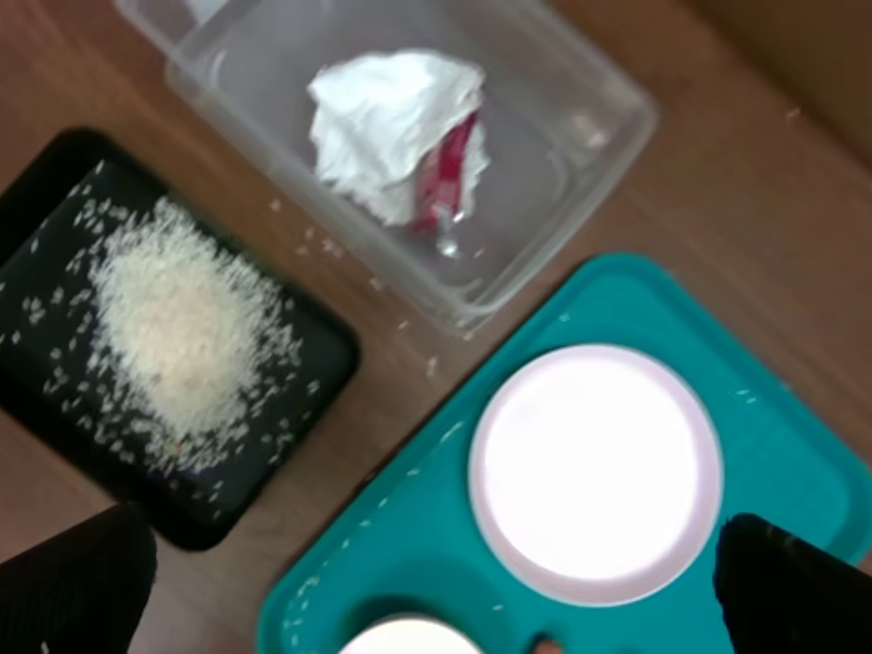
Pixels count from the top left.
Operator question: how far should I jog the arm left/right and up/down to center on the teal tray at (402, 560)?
About 1.0 in to the left and 10.6 in down.

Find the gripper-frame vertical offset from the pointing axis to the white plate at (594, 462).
The gripper's vertical error to the white plate at (594, 462), expressed in its own frame, is 8.5 in down.

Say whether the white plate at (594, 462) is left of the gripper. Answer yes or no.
no

